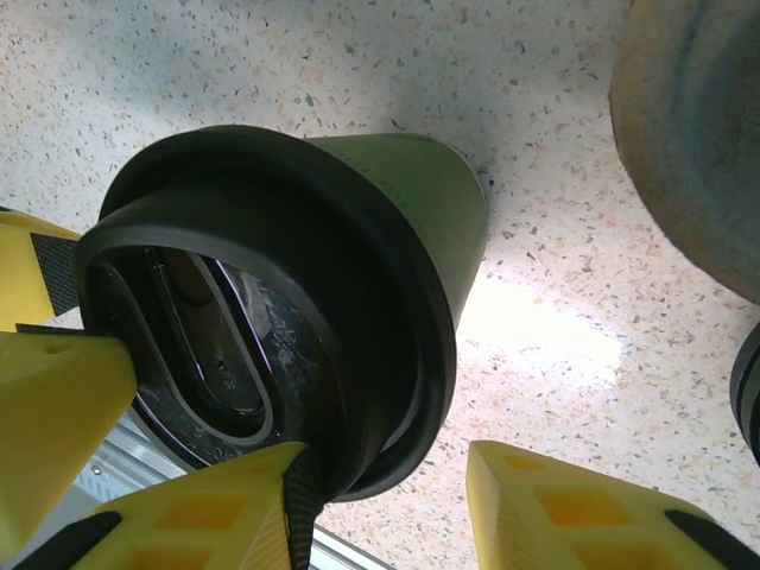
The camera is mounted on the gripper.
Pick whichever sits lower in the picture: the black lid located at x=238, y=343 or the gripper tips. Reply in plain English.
In the picture, the gripper tips appear lower than the black lid located at x=238, y=343.
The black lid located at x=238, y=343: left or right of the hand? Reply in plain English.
The lateral correction needed for the black lid located at x=238, y=343 is to the left.
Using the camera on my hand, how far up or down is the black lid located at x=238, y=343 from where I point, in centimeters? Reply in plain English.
Looking through the wrist camera, the vertical separation between the gripper's forward line and the black lid located at x=238, y=343 is 2.7 cm up.
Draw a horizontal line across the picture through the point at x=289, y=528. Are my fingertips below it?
No.
